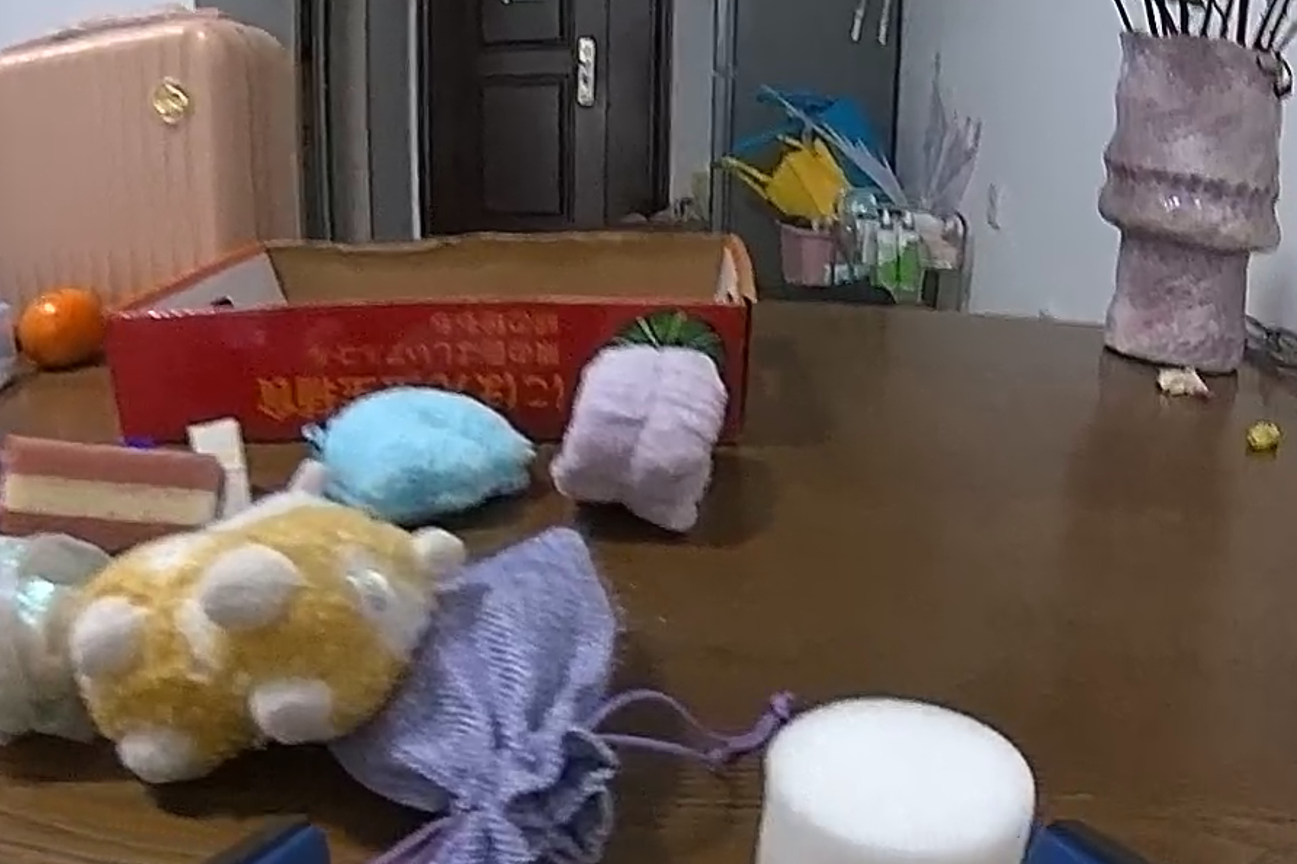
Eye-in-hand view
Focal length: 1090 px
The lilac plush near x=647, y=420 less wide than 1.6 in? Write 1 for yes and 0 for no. 0
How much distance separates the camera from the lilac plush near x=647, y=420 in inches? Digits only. 15.4
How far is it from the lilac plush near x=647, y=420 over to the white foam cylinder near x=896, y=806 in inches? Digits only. 8.4
